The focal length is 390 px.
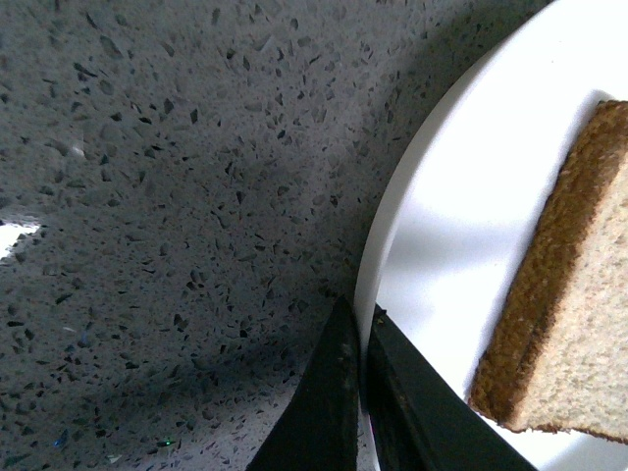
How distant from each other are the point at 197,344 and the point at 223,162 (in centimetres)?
4.1

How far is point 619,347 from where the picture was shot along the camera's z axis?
0.125m

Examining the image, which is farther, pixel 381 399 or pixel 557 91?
pixel 557 91

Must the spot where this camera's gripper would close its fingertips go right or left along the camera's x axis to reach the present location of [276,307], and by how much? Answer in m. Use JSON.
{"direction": "left", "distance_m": 0.019}

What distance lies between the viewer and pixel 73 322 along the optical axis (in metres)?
0.074

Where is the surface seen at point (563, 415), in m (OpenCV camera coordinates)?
(0.081, 0.056, 0.125)

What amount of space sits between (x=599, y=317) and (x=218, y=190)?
11.8 cm

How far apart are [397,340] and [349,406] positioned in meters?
0.023

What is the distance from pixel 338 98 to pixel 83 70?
0.161ft

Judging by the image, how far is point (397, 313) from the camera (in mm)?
105

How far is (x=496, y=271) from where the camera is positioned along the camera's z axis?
0.382 ft

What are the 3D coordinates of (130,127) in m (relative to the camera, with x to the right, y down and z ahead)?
(-0.033, -0.021, 0.070)

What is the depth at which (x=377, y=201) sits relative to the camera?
9.9 cm

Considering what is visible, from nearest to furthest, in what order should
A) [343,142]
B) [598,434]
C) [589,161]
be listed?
[343,142], [589,161], [598,434]

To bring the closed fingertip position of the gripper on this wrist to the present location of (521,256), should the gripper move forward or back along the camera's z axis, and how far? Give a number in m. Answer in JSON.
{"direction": "forward", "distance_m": 0.018}

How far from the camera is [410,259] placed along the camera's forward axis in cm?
10.2

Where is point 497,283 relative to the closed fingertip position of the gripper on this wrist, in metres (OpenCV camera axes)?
(0.045, -0.006, 0.016)

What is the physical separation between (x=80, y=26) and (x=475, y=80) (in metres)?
0.076

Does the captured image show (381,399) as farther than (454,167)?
No

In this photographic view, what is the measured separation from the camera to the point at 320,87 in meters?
0.084

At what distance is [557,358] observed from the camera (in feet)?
0.382

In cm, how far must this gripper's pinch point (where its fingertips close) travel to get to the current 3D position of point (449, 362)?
3.8

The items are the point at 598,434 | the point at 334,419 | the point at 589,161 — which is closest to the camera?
the point at 334,419

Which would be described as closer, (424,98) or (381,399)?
(381,399)

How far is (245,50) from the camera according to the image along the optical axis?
75 millimetres

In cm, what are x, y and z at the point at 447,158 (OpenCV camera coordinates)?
(3.4, -2.1, 9.9)

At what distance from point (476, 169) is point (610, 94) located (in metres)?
0.052
